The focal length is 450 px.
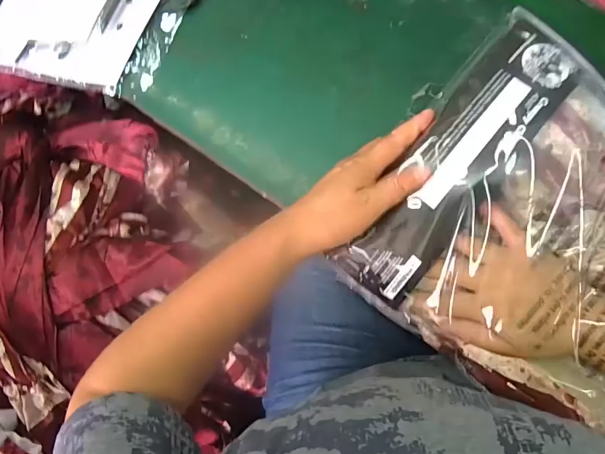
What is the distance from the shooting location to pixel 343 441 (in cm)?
21.4

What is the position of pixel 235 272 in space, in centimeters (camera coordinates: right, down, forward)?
(-5.3, 3.4, 34.4)

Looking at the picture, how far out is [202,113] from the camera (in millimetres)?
502

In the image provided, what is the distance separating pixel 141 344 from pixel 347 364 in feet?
0.832

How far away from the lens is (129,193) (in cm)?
63.5

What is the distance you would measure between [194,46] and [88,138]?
23.6 centimetres

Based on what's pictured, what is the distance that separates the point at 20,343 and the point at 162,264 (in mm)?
230

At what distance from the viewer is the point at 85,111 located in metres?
0.765

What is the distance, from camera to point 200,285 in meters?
0.340

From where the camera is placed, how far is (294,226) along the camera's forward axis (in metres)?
0.351

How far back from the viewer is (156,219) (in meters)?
0.650

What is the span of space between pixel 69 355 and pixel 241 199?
1.202ft

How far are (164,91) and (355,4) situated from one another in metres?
0.247

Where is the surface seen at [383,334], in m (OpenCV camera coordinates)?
(0.092, 0.124, 0.502)

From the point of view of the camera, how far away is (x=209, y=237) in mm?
656

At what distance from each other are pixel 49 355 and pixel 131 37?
420 mm

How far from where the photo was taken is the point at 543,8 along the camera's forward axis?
1.405 feet

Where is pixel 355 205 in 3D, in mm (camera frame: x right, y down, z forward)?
(41, -17, 351)
